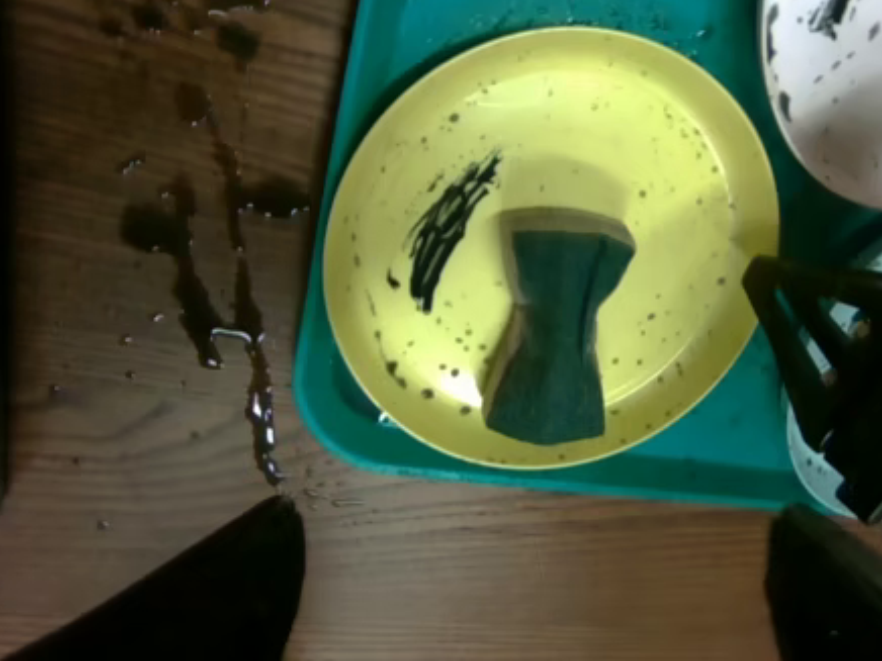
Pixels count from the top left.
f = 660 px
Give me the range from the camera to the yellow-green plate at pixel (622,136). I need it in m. 0.263 meters
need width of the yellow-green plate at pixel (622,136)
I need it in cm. 18.5 centimeters
